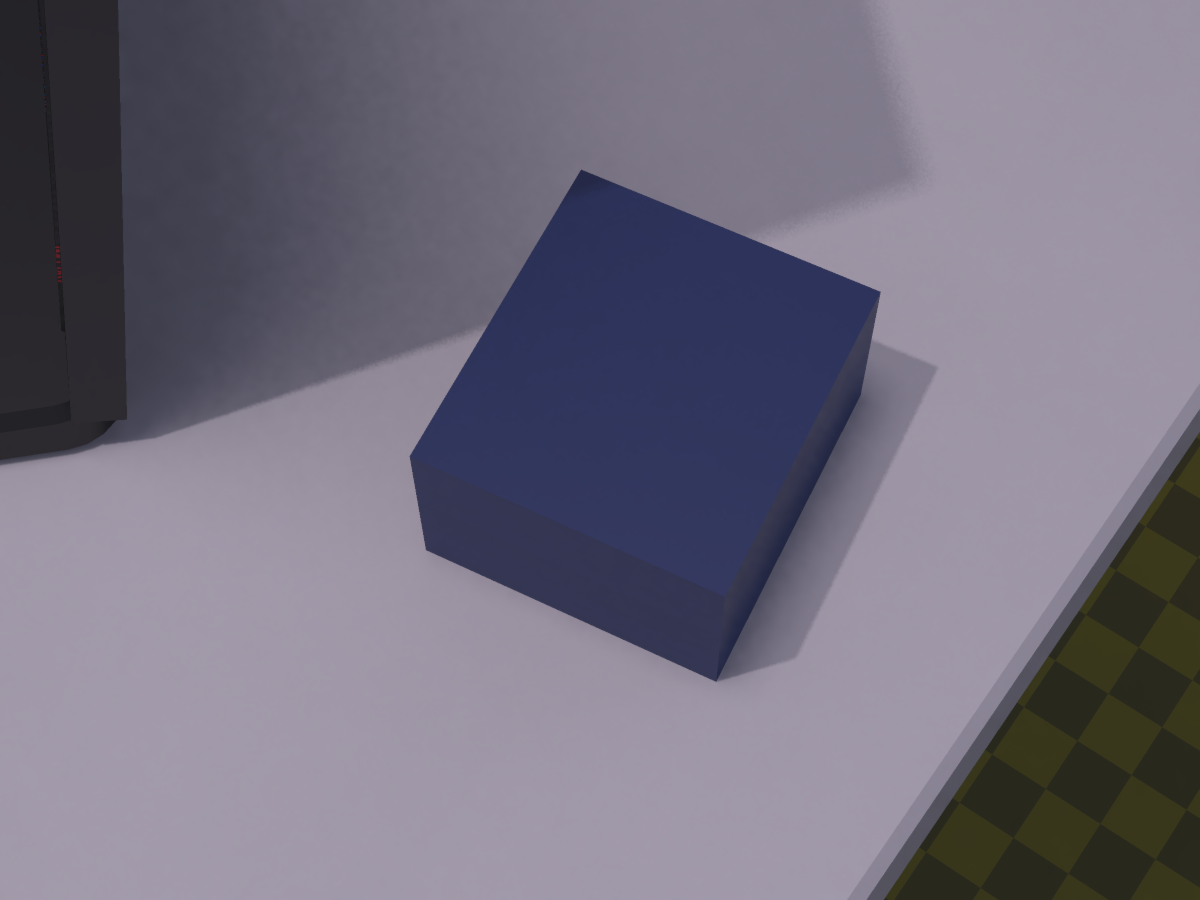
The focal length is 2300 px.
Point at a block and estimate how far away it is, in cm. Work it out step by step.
Location: (644, 421)
Endpoints: (552, 607), (725, 228)
Apparent size = √((725 − 552)² + (607 − 228)²) = 417 px
Physical size ≈ 6.0 cm
Distance = focal length × physical size ÷ apparent size = 2300 × 6.0 ÷ 417 = 33.1 cm
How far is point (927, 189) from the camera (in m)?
0.365
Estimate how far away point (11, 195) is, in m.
0.351
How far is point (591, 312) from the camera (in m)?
0.320
